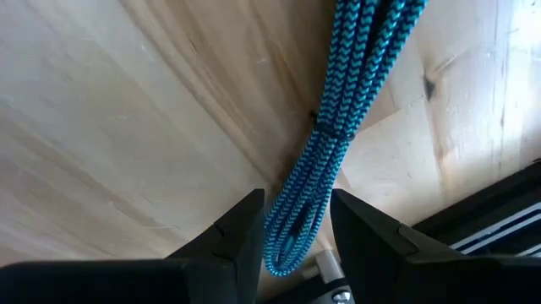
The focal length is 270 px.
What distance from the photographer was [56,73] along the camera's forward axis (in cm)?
7.6

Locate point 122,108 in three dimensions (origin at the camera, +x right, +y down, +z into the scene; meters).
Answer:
(-0.048, -0.014, 0.086)

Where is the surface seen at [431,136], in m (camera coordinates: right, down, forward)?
(0.072, -0.007, 0.125)

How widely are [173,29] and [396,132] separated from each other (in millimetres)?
95

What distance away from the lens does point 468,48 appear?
0.102 metres

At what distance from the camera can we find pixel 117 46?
76mm

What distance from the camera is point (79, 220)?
0.353 feet

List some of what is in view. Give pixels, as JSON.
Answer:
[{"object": "teal-and-blue braided USB cable", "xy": [339, 110]}]

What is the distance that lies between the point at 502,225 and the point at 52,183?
21.5cm

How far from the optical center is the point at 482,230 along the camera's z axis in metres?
0.150

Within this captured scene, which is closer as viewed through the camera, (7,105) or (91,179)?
(7,105)

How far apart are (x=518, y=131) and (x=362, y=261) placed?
12.3 centimetres

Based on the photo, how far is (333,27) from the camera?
83 mm

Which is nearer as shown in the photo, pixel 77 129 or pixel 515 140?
pixel 77 129

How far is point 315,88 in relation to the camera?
0.097 metres

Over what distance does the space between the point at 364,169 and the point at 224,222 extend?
78 millimetres

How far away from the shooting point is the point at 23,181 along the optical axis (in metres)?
0.092

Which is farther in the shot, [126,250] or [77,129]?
[126,250]
